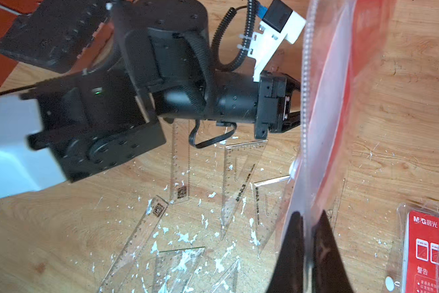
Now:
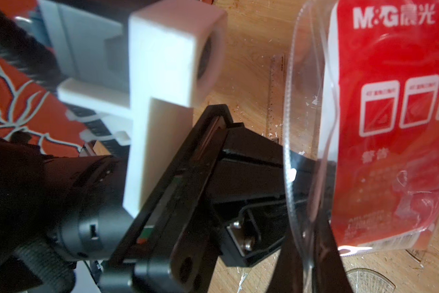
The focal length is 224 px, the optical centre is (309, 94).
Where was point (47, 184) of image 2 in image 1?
moved
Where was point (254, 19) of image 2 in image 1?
hidden
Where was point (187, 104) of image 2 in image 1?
moved
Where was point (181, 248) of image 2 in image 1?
moved
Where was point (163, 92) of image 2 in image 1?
moved
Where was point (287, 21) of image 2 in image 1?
hidden
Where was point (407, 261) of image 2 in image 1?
hidden
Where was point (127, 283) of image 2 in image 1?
moved
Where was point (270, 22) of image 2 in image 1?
hidden
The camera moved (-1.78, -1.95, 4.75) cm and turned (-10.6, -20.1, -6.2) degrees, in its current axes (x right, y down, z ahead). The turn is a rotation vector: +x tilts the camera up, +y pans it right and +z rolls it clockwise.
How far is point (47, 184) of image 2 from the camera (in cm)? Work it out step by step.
Match in image 1: it moved, so can't triangulate
Estimated depth: about 12.6 cm
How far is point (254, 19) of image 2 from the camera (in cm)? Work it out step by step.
Match in image 1: hidden, so can't triangulate
Estimated depth: about 46.1 cm
